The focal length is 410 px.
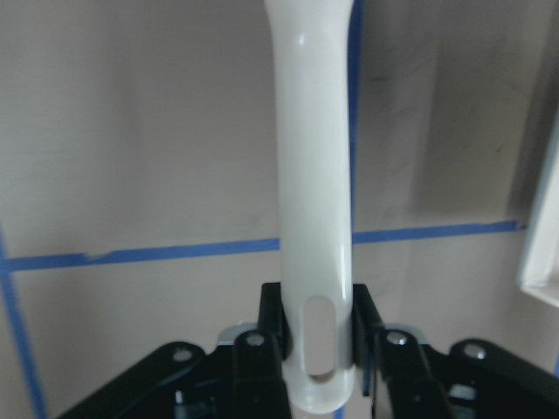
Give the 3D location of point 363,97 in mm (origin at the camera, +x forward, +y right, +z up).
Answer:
(276, 52, 75)

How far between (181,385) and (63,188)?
0.649 feet

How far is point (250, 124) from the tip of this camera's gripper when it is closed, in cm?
14.6

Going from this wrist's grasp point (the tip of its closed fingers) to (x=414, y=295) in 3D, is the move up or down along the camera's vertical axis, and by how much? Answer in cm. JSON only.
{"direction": "down", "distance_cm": 3.4}

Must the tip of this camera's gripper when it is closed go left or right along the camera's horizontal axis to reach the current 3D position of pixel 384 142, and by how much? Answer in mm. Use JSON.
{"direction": "right", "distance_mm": 58}

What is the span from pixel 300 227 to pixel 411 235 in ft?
0.674

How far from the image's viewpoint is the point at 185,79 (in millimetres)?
249

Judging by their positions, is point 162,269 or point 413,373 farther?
point 162,269

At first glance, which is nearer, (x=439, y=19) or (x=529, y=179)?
(x=439, y=19)

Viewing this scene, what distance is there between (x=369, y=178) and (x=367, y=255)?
6.1 cm

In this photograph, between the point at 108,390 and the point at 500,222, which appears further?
the point at 500,222

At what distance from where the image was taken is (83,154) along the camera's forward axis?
0.817ft

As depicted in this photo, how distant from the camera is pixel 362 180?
0.295 metres

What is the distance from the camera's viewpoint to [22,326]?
273 millimetres

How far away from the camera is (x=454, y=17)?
0.272 metres

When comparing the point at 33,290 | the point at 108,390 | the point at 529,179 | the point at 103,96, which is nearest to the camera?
the point at 108,390

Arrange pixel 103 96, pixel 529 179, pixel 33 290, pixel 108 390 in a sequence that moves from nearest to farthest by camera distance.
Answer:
pixel 108 390 → pixel 103 96 → pixel 33 290 → pixel 529 179

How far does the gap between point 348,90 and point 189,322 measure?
200 mm

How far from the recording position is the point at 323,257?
0.136 m

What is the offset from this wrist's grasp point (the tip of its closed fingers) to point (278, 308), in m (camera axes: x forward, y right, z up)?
(-0.024, -0.014, 0.005)

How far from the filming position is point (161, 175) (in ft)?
0.863

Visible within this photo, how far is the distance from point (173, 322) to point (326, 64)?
0.759 ft

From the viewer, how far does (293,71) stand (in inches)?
5.16

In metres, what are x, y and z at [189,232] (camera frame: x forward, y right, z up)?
(0.279, -0.066, -0.017)

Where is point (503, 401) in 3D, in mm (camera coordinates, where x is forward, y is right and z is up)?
(92, 49, -44)

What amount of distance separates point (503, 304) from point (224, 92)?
300 mm

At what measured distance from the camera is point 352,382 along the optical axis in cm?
14.3
